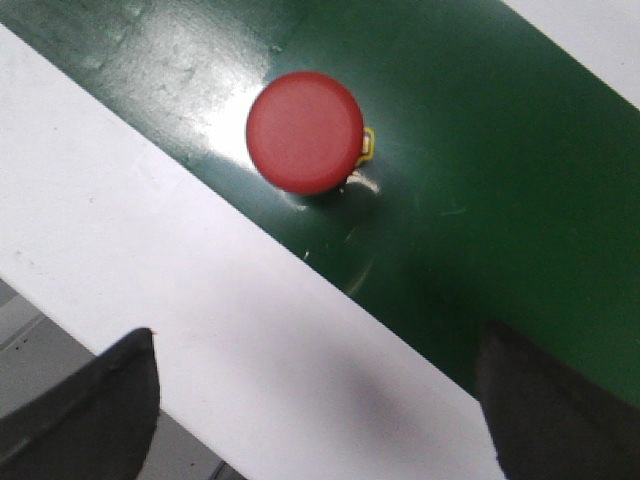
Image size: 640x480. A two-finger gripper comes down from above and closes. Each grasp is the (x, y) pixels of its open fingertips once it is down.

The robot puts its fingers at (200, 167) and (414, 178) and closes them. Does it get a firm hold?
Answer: Yes

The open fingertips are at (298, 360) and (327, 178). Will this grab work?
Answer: No

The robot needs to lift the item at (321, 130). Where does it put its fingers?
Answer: [[237, 182], [382, 103]]

